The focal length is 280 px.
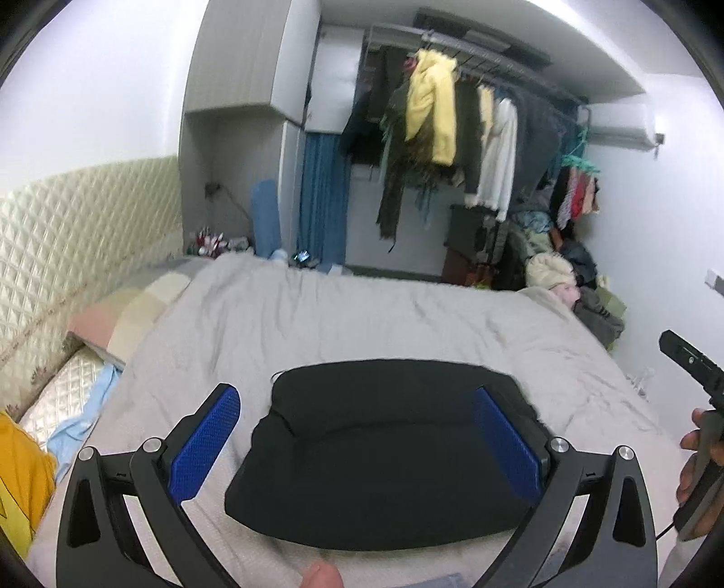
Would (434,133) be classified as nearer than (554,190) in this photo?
Yes

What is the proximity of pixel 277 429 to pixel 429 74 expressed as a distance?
1639mm

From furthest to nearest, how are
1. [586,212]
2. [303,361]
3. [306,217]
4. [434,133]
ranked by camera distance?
1. [306,217]
2. [586,212]
3. [434,133]
4. [303,361]

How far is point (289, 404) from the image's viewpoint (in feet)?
1.277

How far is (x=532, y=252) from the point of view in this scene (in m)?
1.930

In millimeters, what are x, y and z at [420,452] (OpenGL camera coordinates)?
(75, -175, -292)

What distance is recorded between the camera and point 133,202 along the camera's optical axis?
75.4 cm

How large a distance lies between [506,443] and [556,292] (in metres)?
2.121

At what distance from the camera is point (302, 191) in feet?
7.304

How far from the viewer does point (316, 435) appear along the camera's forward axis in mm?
321

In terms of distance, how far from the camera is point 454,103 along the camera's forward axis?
45.26 inches

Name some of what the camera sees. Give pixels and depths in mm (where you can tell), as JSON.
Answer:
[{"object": "clothes rail", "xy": [511, 66]}, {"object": "blue curtain", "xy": [323, 199], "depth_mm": 2241}, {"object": "bed", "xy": [362, 316], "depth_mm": 886}, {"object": "black garment", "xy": [389, 452], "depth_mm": 289}, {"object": "grey wardrobe", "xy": [244, 90], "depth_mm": 917}, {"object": "quilted cream headboard", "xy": [68, 239]}]

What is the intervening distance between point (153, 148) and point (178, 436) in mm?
1452

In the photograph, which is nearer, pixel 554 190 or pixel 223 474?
pixel 223 474

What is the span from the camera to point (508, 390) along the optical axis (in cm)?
44.4

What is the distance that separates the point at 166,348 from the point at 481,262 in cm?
214.5

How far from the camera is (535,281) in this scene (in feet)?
5.968

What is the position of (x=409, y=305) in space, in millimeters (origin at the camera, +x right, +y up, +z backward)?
(187, -5, -986)
